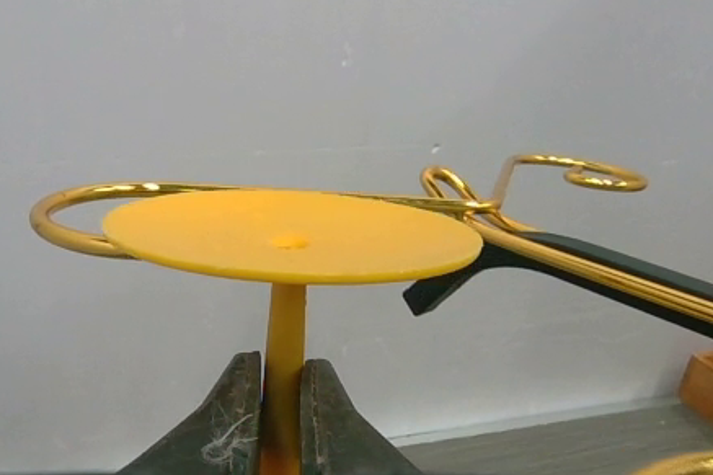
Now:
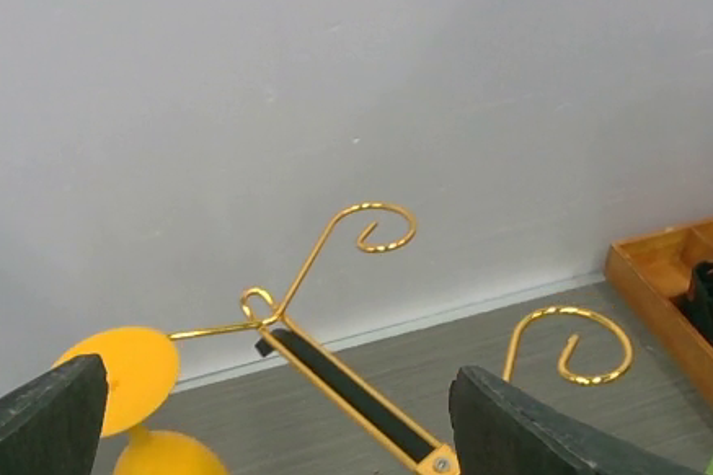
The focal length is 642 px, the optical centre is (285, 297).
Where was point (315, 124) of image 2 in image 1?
[392, 115]
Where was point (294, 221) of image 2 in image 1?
hidden
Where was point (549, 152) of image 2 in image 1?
[641, 222]
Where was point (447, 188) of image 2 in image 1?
hidden
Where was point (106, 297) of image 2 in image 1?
[50, 321]
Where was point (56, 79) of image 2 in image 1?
out of view
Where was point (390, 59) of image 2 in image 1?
[498, 47]
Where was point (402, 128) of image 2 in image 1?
[491, 147]
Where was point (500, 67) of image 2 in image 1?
[612, 93]
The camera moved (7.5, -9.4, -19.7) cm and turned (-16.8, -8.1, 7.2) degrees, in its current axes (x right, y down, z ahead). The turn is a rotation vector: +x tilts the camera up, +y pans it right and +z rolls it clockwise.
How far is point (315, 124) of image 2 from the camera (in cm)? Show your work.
Same point in image 1: (392, 115)
Lens distortion: small
Without the rotation = (392, 115) rotated by (16.8, 8.1, -7.2) degrees = (470, -147)
Parallax in y = -147 − 124 = -271 px
Pixels from centre = -147 − 297 = -444 px
Depth = (focal length × move down − pixels from centre × move ahead) ÷ parallax = (642 × (-9.4) − (-444) × (-19.7)) ÷ (-271) = (-6034.8 − 8746.8) ÷ (-271) = -14781.6 ÷ (-271) = 54.5 cm
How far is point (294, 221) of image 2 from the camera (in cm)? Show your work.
Same point in image 1: hidden, so can't triangulate
Depth ≈ 60.6 cm
